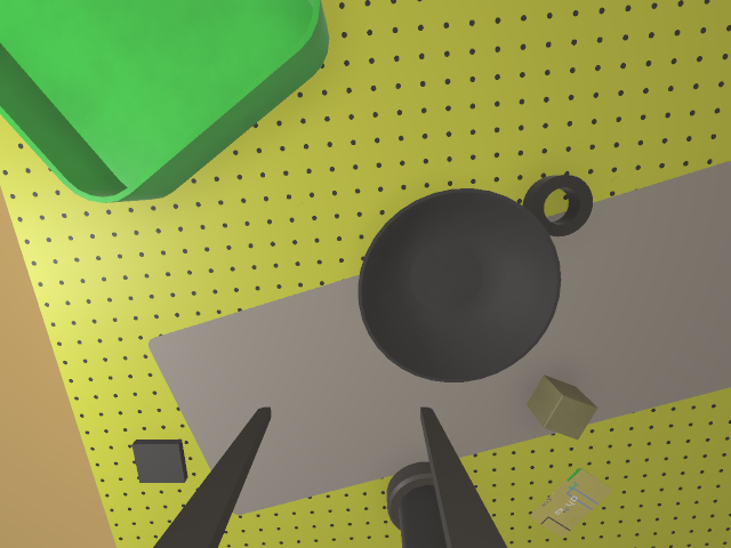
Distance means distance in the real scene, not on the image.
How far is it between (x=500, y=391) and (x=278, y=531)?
315mm

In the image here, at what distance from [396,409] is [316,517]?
0.174 metres

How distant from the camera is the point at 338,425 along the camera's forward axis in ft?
1.296

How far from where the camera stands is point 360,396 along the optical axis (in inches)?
15.20

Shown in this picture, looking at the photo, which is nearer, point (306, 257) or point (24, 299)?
point (306, 257)

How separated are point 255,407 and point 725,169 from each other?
0.514 m

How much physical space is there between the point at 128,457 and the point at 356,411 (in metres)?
0.266

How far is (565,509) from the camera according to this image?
16.61 inches

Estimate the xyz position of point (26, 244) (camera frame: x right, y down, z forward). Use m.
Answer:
(-0.328, -0.028, 0.347)

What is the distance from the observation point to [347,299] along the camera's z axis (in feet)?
1.179

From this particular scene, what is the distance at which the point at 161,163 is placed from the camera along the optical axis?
268 mm

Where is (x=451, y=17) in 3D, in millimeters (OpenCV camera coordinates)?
(72, -214, 299)

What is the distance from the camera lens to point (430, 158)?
32.6 cm

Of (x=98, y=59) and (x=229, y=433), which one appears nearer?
(x=98, y=59)

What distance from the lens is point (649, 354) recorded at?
1.225 feet

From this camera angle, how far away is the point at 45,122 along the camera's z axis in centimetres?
28.9

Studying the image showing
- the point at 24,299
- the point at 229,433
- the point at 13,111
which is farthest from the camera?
the point at 24,299
